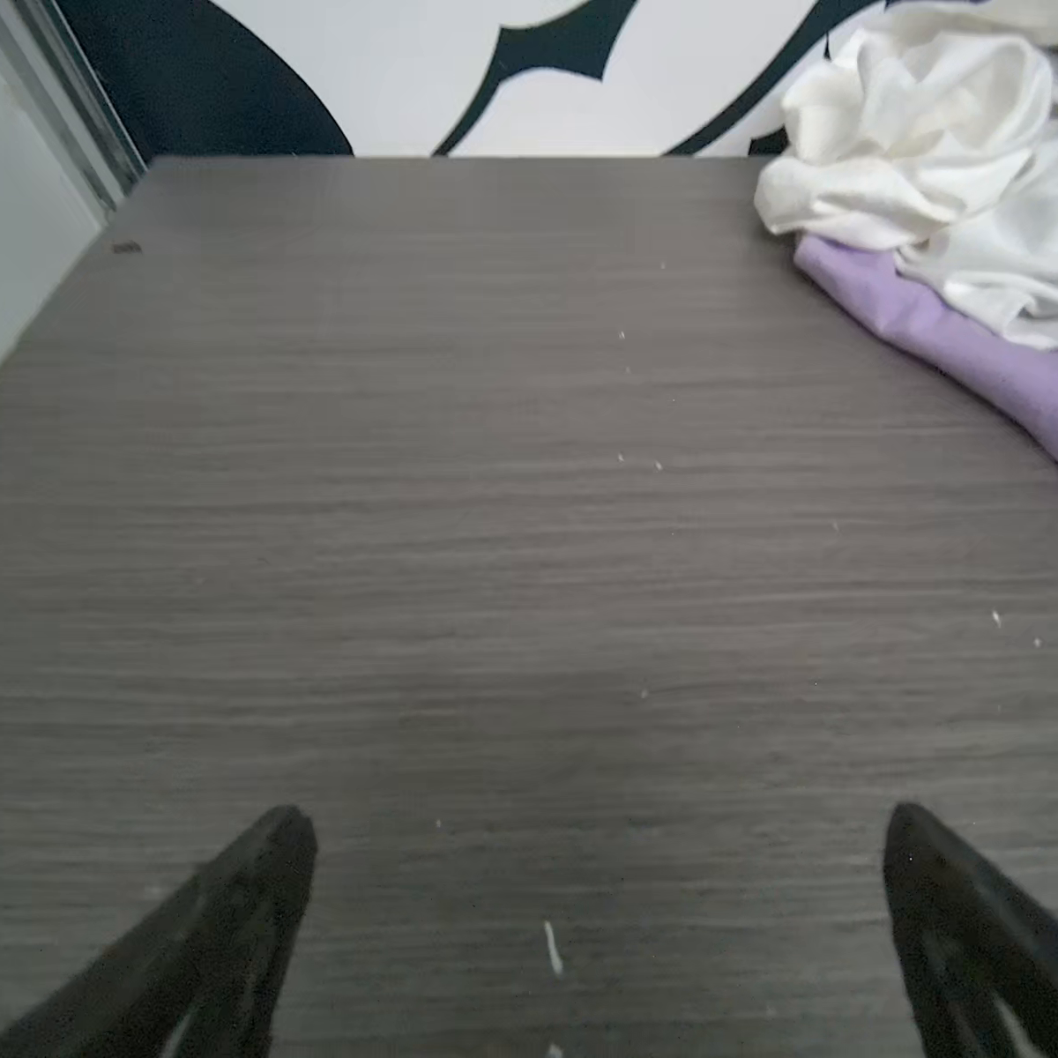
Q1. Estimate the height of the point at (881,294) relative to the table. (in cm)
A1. about 1.7 cm

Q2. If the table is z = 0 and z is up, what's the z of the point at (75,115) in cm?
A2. about 2.0 cm

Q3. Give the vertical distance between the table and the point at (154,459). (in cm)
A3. about 0.0 cm

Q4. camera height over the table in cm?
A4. about 17.4 cm

